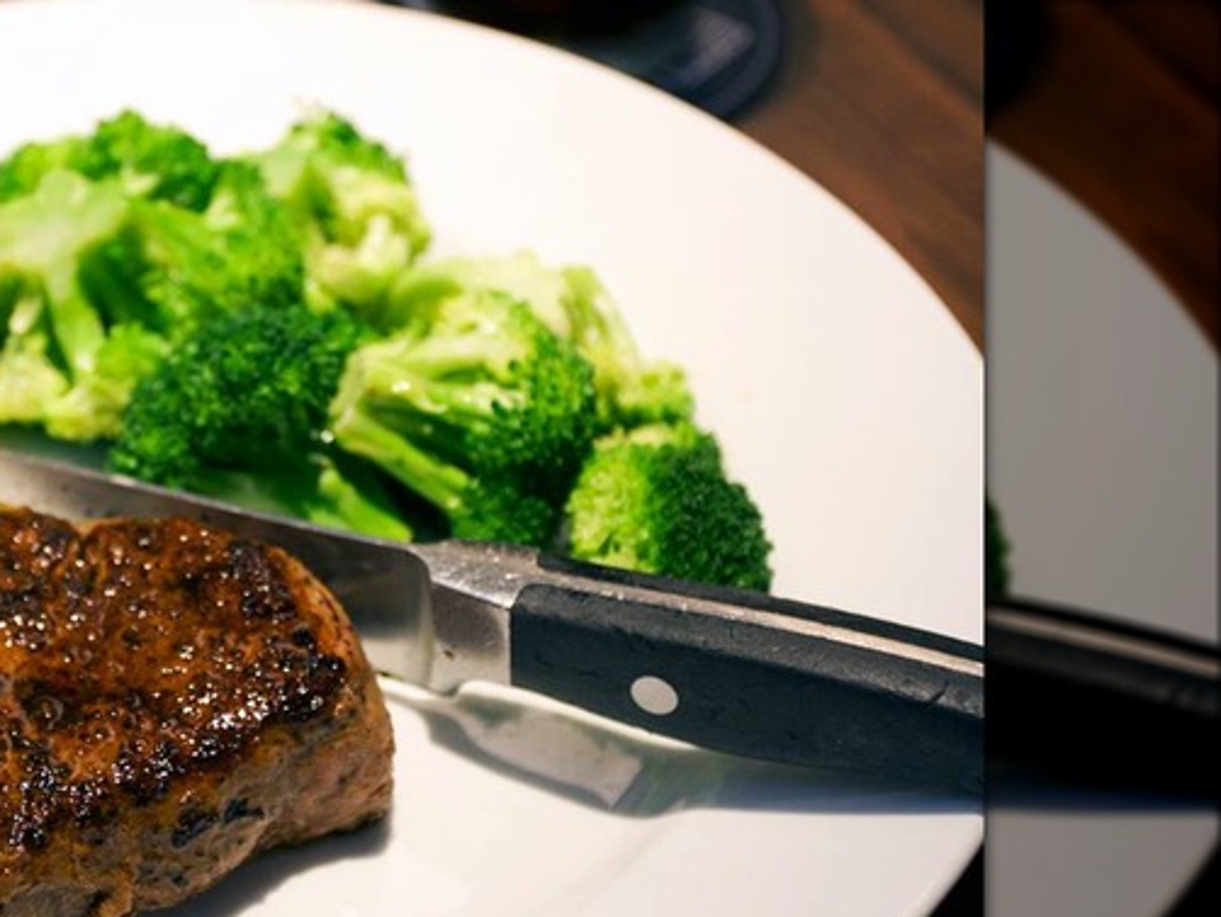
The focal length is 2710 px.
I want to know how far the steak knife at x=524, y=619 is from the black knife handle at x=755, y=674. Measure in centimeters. 3.9 centimeters
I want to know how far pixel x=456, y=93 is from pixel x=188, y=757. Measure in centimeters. 19.9 centimeters
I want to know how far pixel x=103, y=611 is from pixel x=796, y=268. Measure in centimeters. 16.3 centimeters
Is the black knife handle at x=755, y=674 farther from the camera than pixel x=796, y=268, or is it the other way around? Pixel x=796, y=268
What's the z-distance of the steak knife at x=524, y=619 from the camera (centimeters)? 43.8 centimeters
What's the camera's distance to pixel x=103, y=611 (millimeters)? 429 millimeters
